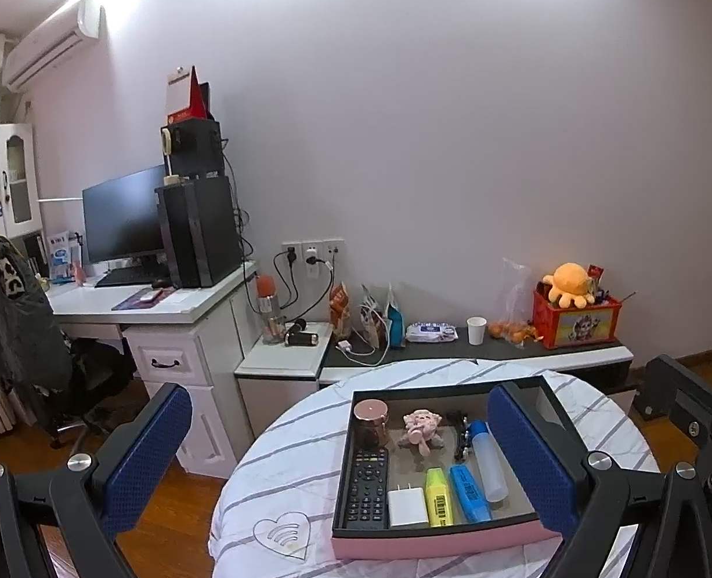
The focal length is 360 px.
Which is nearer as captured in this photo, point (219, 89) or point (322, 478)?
point (322, 478)

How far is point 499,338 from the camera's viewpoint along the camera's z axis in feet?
4.249

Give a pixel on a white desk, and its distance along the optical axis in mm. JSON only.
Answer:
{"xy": [159, 306], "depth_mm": 1000}

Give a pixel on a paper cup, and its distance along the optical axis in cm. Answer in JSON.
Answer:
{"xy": [477, 330], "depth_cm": 126.4}

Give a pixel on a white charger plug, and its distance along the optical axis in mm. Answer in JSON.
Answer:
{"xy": [407, 506], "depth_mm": 322}

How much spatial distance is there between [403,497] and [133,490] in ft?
1.112

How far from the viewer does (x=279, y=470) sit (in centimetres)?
41.0

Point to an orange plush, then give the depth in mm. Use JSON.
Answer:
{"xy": [570, 280], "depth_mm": 1127}

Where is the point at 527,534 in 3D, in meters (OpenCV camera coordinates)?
(0.173, 0.243, 0.262)

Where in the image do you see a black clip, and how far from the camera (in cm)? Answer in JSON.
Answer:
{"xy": [458, 437], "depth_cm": 42.9}

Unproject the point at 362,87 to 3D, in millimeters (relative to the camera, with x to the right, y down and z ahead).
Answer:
(32, -749, 1184)

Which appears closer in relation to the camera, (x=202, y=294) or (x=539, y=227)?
(x=202, y=294)

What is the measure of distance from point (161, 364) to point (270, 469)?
790 millimetres

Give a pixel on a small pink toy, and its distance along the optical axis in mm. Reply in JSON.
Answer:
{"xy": [422, 428], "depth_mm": 415}

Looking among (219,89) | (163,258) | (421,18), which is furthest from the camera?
(163,258)

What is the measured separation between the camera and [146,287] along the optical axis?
3.984ft

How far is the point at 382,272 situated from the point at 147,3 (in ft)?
5.782

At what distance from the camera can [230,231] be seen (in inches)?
50.16

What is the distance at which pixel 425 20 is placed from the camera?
106.8cm

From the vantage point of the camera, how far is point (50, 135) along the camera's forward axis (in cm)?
135.7

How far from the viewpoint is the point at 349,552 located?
28.0 cm

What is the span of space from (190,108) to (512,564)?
1.376m

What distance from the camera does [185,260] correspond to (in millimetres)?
1110
